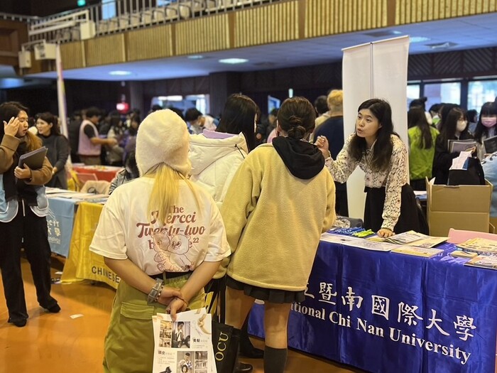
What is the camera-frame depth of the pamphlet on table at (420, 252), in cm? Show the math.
Edge pixels: (393, 249), (439, 254)
Actual span parallel to the image plane ≈ 22.6 cm
Apparent span = √((439 − 393)² + (254 − 249)²) = 46 px
Focal length ≈ 500 px
Depth = focal length × actual span / apparent span = 500 × 22.6 / 46 = 245.7 cm
